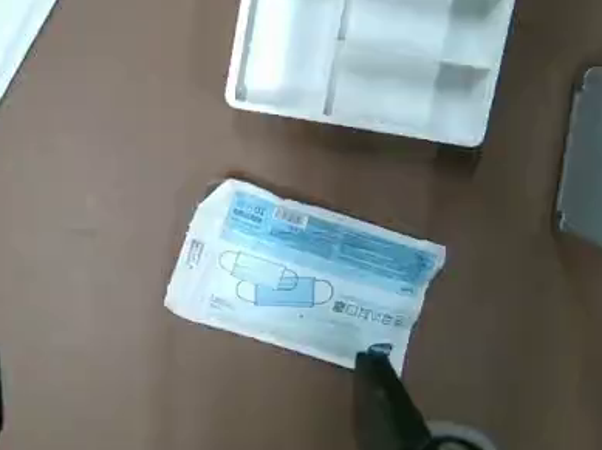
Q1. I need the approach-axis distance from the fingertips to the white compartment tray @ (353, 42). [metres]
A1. Around 0.415 metres

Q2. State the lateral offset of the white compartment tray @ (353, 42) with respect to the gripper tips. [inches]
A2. 5.1 inches right

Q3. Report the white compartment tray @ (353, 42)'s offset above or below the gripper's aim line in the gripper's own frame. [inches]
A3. 4.5 inches up

